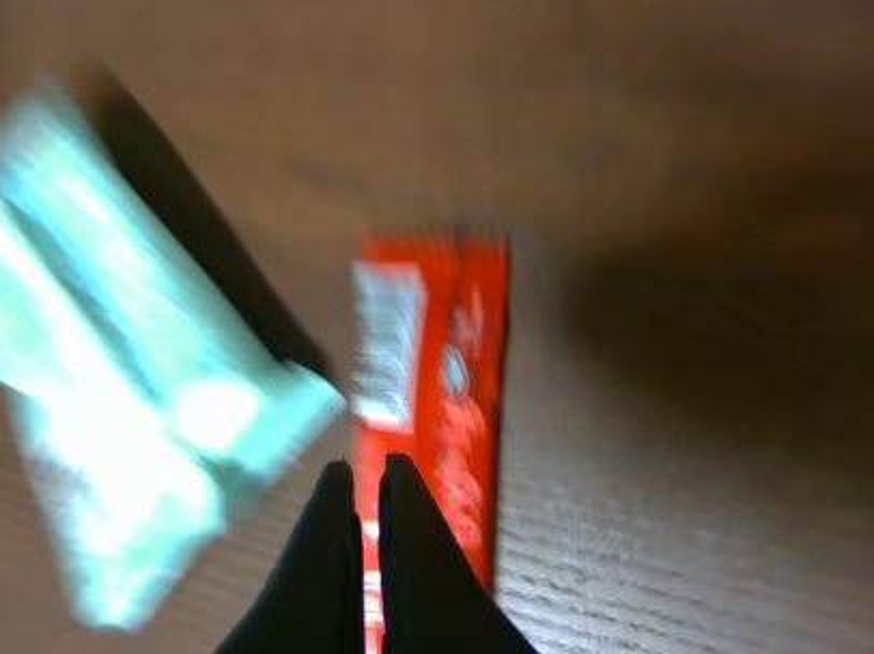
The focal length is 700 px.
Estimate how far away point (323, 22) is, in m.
0.188
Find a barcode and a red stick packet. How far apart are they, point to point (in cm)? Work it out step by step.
Barcode: at (392, 295), depth: about 16.9 cm
Red stick packet: at (431, 280), depth: about 16.5 cm
Gap across the image: about 1.0 cm
Depth gap = 16.9 - 16.5 = 0.4 cm
Distance = sqrt(gap across the image^2 + depth gap^2) = sqrt(1.0^2 + 0.4^2) = 1.1 cm
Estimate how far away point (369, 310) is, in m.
0.171
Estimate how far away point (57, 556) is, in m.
0.212
